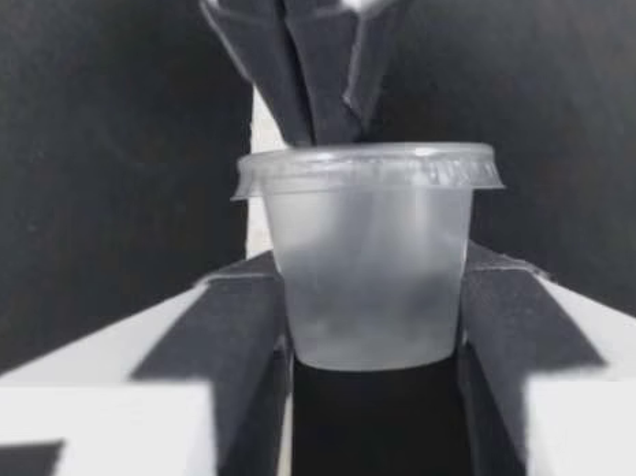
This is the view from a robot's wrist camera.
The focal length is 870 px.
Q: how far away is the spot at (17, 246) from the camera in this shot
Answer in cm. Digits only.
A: 16.3
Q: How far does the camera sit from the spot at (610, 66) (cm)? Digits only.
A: 16.6
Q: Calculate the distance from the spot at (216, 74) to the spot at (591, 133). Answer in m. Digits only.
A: 0.073
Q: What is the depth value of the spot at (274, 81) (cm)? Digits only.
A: 11.6
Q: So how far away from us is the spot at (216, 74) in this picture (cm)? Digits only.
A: 16.9
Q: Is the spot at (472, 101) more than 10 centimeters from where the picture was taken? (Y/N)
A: Y
